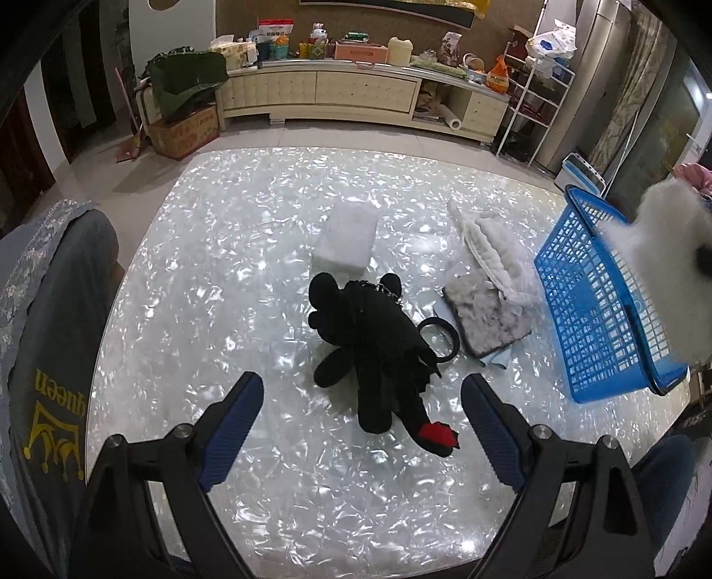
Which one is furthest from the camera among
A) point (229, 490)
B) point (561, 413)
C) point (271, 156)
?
point (271, 156)

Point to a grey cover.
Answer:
(49, 348)

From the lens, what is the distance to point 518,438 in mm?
68

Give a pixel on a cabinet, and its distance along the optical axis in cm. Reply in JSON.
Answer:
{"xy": [356, 94], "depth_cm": 120.6}

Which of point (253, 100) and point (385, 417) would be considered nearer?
point (385, 417)

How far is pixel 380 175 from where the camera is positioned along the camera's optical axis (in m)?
0.405

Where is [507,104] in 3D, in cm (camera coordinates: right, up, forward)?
(92.0, 121.5, 119.9)

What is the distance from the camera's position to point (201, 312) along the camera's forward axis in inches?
9.88

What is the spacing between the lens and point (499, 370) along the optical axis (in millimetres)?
258

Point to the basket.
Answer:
[601, 312]

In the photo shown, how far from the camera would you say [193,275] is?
271 mm

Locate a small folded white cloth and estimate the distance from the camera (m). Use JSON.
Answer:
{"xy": [347, 241], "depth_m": 0.295}

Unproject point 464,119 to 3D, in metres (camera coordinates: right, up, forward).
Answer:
(0.651, 1.117, 1.347)

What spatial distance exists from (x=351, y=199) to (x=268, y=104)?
4.490 ft

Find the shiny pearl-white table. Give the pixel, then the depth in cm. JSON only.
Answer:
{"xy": [214, 276], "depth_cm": 27.4}

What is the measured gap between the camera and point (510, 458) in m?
0.065

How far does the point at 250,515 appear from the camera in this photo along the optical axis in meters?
0.162

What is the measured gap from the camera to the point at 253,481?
0.589 ft

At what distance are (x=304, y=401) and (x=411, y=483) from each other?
0.121m

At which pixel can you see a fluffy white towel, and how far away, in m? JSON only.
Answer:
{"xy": [494, 241], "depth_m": 0.325}

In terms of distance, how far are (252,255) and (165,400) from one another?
0.187 m

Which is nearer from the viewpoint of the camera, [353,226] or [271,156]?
[353,226]

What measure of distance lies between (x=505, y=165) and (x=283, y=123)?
140.5 cm
